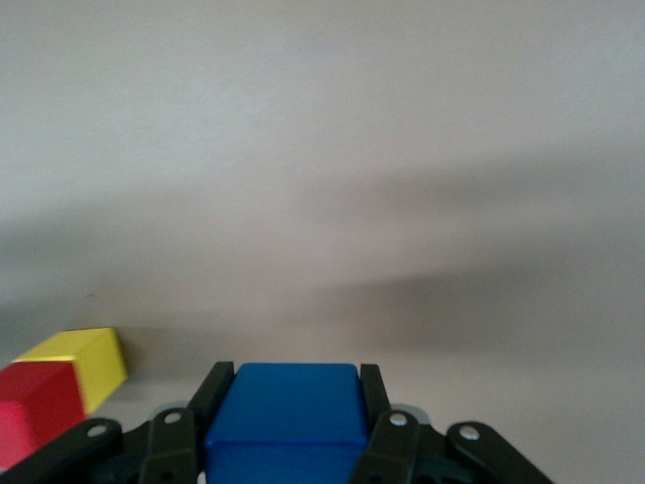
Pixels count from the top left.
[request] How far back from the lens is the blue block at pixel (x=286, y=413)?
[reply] 12.7 cm
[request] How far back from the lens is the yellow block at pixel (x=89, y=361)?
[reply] 29.2 cm
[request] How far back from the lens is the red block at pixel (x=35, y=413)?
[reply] 23.9 cm
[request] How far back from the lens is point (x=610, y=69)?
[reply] 24.9 cm
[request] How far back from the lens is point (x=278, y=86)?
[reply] 26.9 cm
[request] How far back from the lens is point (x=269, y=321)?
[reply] 31.4 cm
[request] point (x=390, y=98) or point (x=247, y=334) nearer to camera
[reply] point (x=390, y=98)
